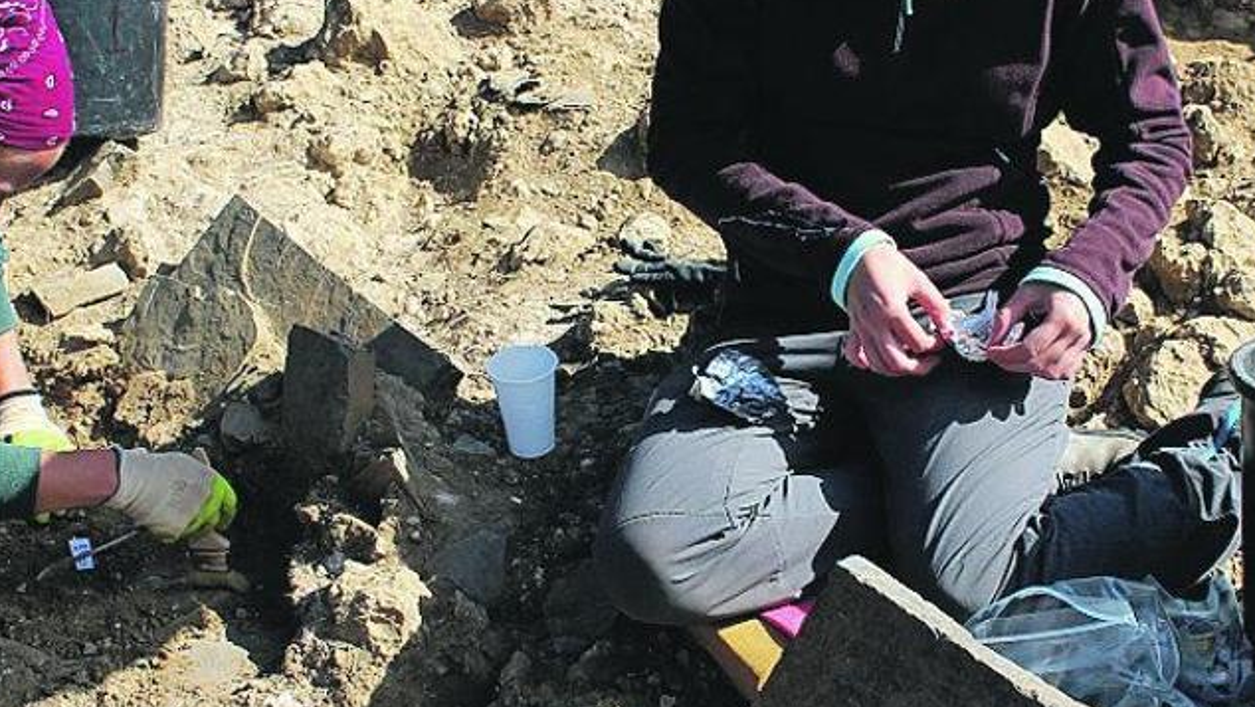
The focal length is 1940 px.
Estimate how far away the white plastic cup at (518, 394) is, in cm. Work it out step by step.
Opposite edges: (523, 343), (523, 460)
Physical span ≈ 20.2 cm
Span in pixels = 460 - 343 = 117 px
Depth = focal length * physical span / span in pixels = 1940 * 20.2 / 117 = 334.9 cm
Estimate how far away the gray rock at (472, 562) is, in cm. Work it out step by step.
Opposite edges: (477, 518), (477, 603)
Physical span ≈ 13.5 cm
Span in pixels = 603 - 518 = 85 px
Depth = focal length * physical span / span in pixels = 1940 * 13.5 / 85 = 308.1 cm
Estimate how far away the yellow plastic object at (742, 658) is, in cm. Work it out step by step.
Opposite edges: (696, 626), (758, 694)
Physical span ≈ 13.5 cm
Span in pixels = sqrt((758 - 696)^2 + (694 - 626)^2) = 92 px
Depth = focal length * physical span / span in pixels = 1940 * 13.5 / 92 = 284.7 cm
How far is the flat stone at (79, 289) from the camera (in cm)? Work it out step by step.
Opposite edges: (35, 304), (124, 270)
Physical span ≈ 18.8 cm
Span in pixels = sqrt((124 - 35)^2 + (304 - 270)^2) = 95 px
Depth = focal length * physical span / span in pixels = 1940 * 18.8 / 95 = 383.9 cm
